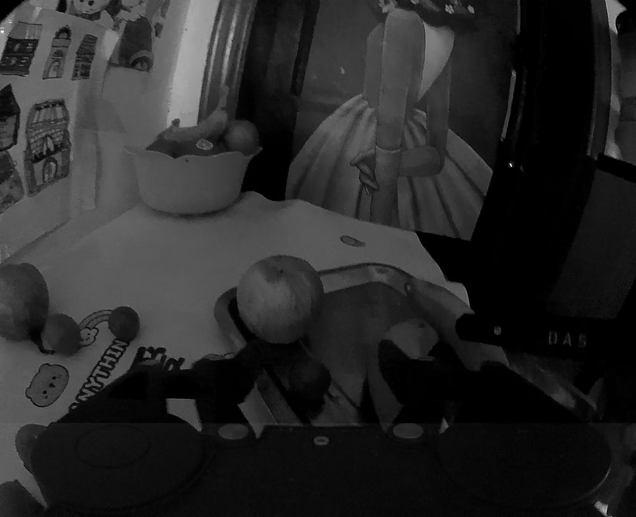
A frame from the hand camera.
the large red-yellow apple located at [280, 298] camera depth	185 millimeters
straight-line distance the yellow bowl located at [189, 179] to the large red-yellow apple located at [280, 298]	263 millimeters
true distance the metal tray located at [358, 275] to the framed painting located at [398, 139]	562 millimeters
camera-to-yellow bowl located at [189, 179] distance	351 millimeters
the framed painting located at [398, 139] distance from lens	714 millimeters
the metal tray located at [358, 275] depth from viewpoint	312 millimeters
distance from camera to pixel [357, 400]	176 millimeters
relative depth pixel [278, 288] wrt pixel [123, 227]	-155 millimeters
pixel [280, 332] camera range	189 millimeters
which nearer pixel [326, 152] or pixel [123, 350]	Pixel [123, 350]
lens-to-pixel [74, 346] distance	150 millimeters
